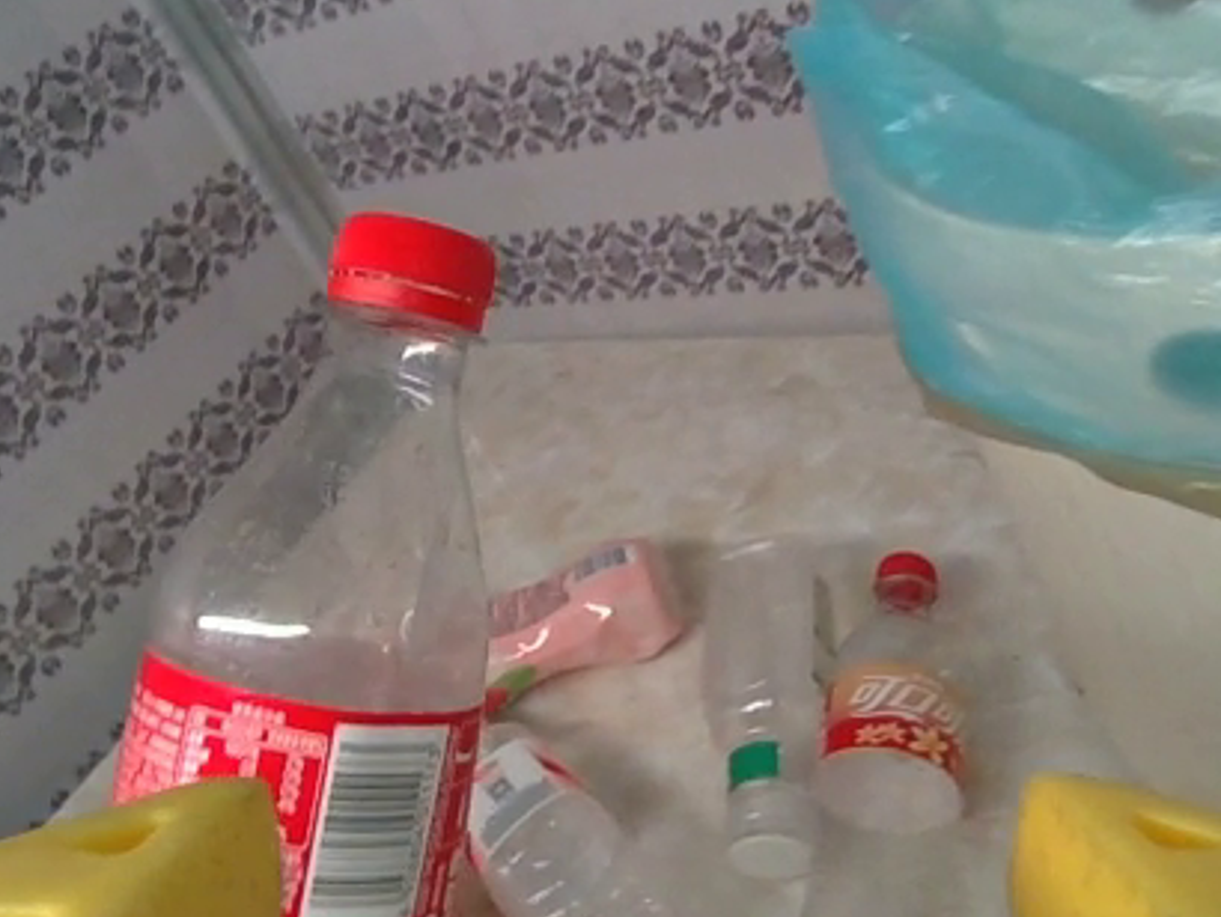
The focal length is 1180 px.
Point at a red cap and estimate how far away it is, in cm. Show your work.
Location: (394, 260)
Edges: (333, 249), (493, 286)
Size in the image = sqrt((493 - 333)^2 + (286 - 249)^2) = 164 px
Actual size ≈ 3.0 cm
Distance = focal length * actual size / size in the image = 1180 * 3.0 / 164 = 21.6 cm
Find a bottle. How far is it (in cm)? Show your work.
Location: (317, 647)
Edges: (152, 630), (483, 669)
Size in the image = sqrt((483 - 152)^2 + (669 - 630)^2) = 333 px
Actual size ≈ 5.5 cm
Distance = focal length * actual size / size in the image = 1180 * 5.5 / 333 = 19.5 cm
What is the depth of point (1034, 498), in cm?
37.7
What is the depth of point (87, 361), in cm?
85.3
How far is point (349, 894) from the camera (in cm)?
18.8
